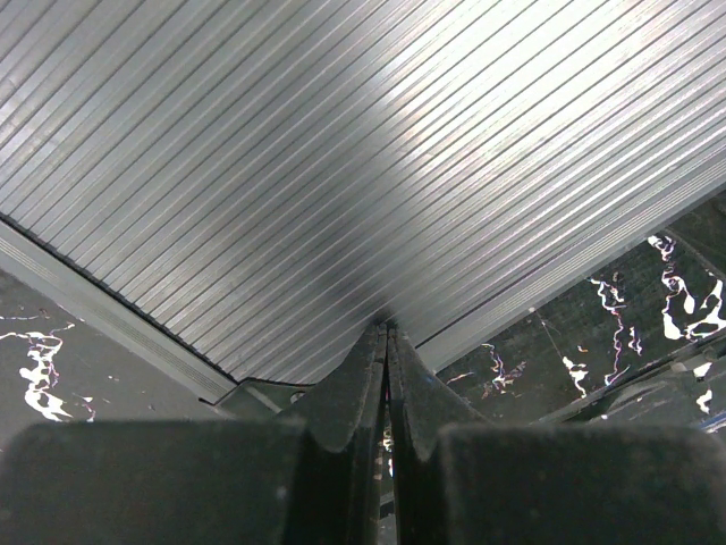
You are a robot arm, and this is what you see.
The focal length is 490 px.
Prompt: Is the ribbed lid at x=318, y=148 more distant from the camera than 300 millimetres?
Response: no

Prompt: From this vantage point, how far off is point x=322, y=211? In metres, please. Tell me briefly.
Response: Point x=322, y=211 has a depth from the camera of 0.160 metres.

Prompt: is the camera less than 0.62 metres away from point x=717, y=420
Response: yes

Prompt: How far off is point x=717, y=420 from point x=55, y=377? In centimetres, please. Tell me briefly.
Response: distance from point x=55, y=377 to point x=717, y=420 is roughly 44.3 centimetres

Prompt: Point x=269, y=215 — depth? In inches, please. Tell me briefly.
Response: Point x=269, y=215 sits 6.3 inches from the camera.

